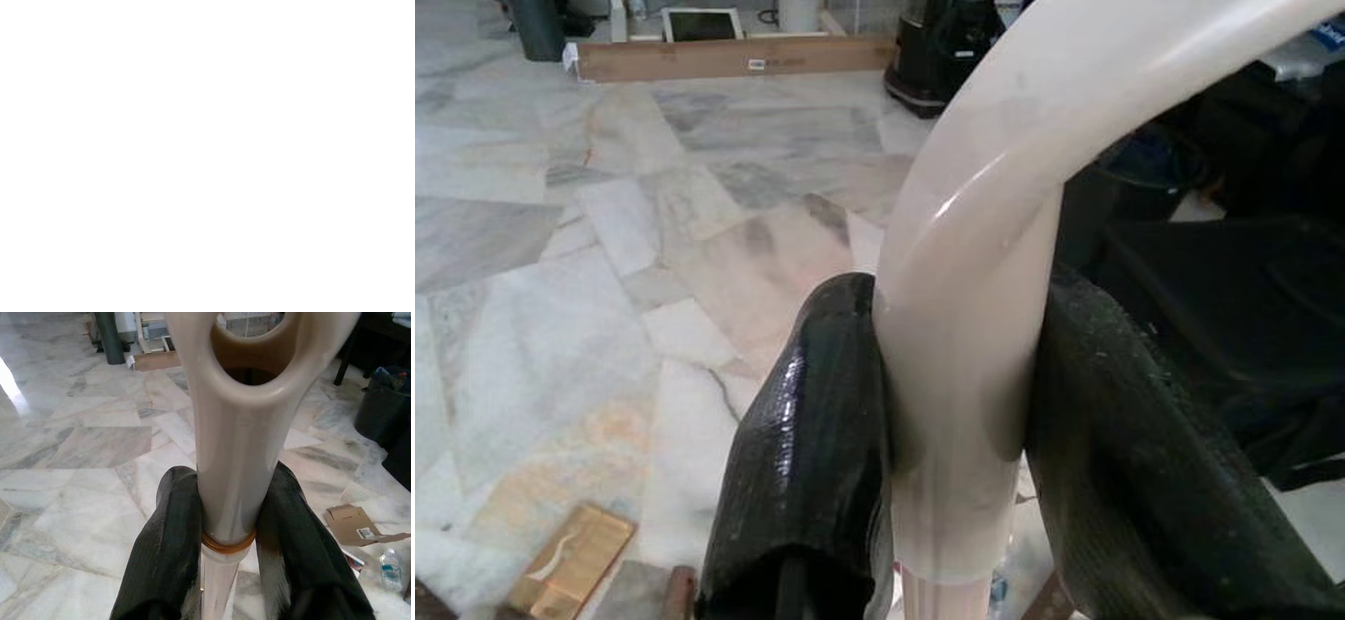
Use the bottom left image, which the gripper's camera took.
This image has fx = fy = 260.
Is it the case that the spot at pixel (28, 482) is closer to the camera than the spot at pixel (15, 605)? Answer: No
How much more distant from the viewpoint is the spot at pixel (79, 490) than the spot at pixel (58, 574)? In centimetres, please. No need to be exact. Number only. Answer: 23
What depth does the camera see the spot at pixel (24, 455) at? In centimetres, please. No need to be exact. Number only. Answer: 118
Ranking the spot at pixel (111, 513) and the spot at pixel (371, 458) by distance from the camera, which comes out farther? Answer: spot at pixel (371, 458)
